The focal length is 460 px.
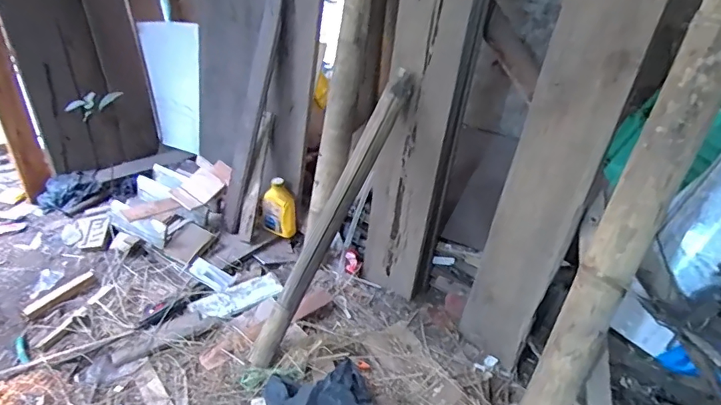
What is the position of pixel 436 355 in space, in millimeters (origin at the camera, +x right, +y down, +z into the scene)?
(196, 404, 1214)

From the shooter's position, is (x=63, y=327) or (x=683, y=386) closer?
(x=683, y=386)

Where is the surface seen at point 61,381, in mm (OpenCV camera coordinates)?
(-740, 442, 1056)

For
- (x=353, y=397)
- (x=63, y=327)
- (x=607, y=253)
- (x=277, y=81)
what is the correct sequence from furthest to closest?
(x=277, y=81) > (x=63, y=327) > (x=353, y=397) > (x=607, y=253)

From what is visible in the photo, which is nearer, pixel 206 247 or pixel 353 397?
pixel 353 397

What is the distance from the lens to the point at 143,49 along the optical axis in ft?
5.976

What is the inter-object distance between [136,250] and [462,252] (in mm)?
1033

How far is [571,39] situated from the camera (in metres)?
0.959

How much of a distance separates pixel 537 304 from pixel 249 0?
1.210m

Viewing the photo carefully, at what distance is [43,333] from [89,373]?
240 mm

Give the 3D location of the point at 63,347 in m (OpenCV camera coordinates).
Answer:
(-0.787, 0.383, 1.134)

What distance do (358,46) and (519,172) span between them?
21.49 inches

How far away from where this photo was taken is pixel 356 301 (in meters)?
1.363

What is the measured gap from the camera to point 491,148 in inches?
60.81

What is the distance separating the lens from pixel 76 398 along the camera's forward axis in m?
1.017

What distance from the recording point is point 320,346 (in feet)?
3.761

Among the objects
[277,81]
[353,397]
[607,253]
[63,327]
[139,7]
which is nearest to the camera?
[607,253]

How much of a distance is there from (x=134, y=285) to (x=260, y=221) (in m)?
0.445

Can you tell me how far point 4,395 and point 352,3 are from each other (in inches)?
51.30

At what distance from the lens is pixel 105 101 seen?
1691 millimetres

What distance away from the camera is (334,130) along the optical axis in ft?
4.480

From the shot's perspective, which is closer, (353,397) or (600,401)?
(600,401)

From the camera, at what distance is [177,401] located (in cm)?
103.4
